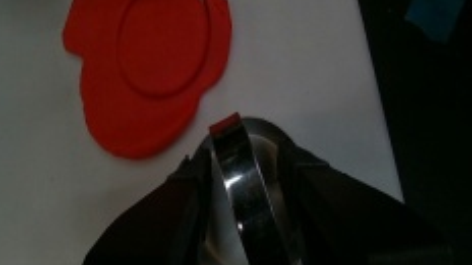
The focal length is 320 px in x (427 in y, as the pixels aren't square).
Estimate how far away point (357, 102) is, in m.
0.151
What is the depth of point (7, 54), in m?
0.178
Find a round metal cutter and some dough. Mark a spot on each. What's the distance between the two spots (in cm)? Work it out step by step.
Round metal cutter: at (243, 223), depth ~ 10.4 cm
Dough: at (147, 49), depth ~ 16.3 cm
Gap in the image plane ~ 7.0 cm
Depth gap = 16.3 - 10.4 = 5.9 cm
Distance = sqrt(gap in the image plane**2 + depth gap**2) = sqrt(7.0**2 + 5.9**2) = 9.2 cm
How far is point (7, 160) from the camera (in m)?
0.168
